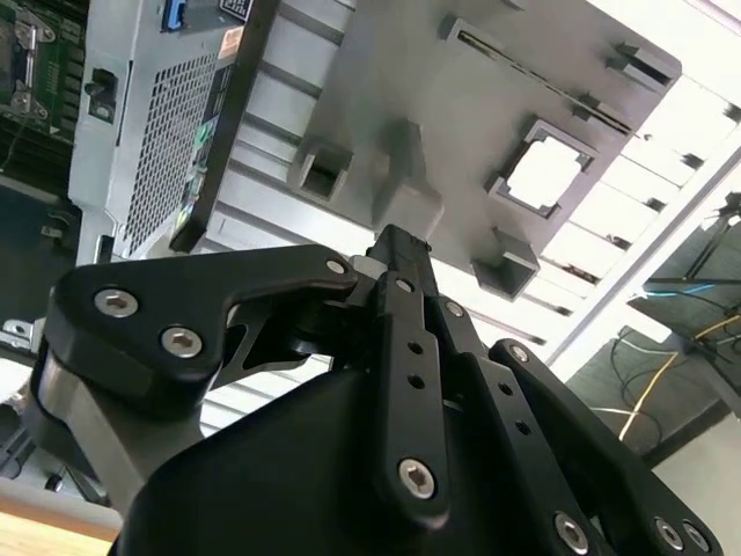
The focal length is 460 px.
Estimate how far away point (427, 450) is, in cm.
6.8
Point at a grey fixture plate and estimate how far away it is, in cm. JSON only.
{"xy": [400, 68], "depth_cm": 31.7}
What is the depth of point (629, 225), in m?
0.377
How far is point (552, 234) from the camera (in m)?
0.378
